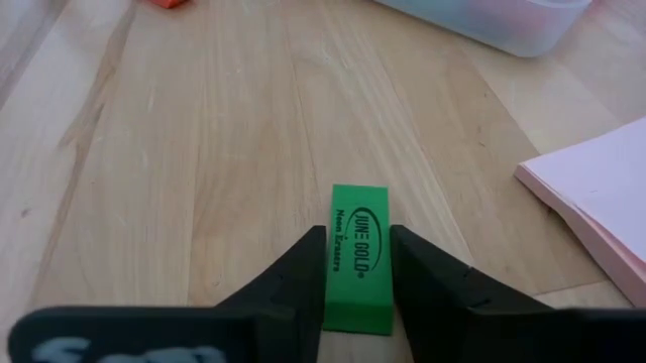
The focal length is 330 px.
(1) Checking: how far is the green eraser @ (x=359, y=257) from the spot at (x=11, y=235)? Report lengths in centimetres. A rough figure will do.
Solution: approximately 10 cm
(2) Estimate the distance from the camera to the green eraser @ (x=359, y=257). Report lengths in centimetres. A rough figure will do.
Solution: approximately 9 cm
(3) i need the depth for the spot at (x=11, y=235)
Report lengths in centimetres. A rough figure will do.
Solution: approximately 10 cm
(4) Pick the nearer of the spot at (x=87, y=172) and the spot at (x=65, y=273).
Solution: the spot at (x=65, y=273)
